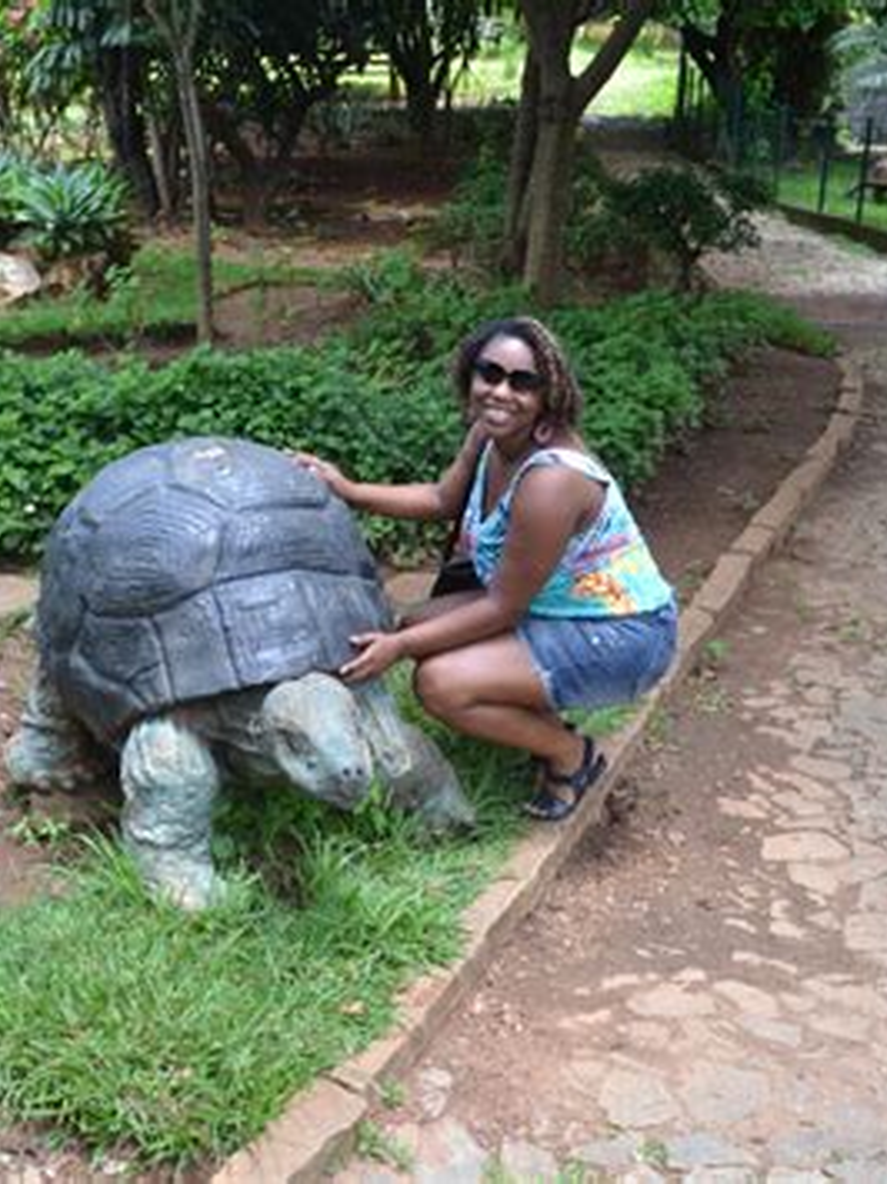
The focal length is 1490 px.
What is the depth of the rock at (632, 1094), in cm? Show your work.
Opposite edges: (598, 1102), (675, 1102)
Actual span ≈ 15.2 cm
Apparent span = 675 - 598 = 77 px
Distance from the camera = focal length * actual span / apparent span = 1490 * 15.2 / 77 = 294.1 cm
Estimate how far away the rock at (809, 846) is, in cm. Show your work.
Opposite edges: (760, 849), (846, 849)
Actual span ≈ 22.4 cm
Apparent span = 846 - 760 = 86 px
Distance from the camera = focal length * actual span / apparent span = 1490 * 22.4 / 86 = 388.1 cm
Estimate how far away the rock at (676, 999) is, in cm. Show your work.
Opposite edges: (626, 1003), (714, 999)
Actual span ≈ 19.1 cm
Apparent span = sqrt((714 - 626)^2 + (1003 - 999)^2) = 88 px
Distance from the camera = focal length * actual span / apparent span = 1490 * 19.1 / 88 = 323.4 cm
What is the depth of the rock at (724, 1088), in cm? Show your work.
Opposite edges: (680, 1091), (768, 1091)
Actual span ≈ 17.5 cm
Apparent span = 768 - 680 = 88 px
Distance from the camera = focal length * actual span / apparent span = 1490 * 17.5 / 88 = 296.3 cm
